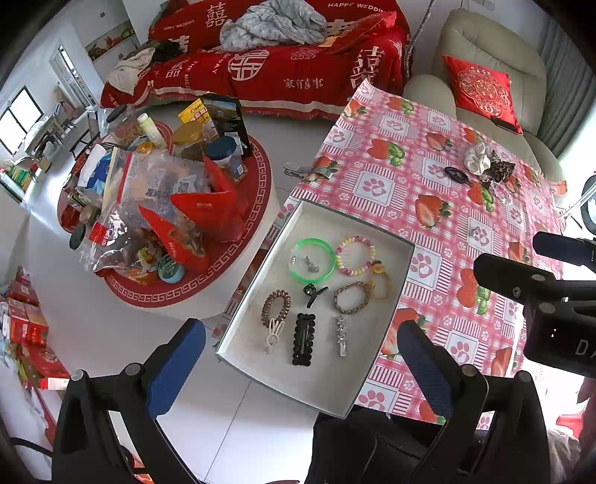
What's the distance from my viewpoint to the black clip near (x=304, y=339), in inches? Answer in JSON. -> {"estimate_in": 12.7}
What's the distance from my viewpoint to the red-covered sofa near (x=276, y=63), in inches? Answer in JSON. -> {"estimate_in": 36.9}
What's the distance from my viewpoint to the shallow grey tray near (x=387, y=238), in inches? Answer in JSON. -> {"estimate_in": 14.5}
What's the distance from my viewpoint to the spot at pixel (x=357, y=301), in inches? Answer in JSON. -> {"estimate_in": 13.7}
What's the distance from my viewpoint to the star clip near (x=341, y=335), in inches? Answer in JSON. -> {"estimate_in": 12.7}
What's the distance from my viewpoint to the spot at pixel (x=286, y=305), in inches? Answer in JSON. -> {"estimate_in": 13.5}
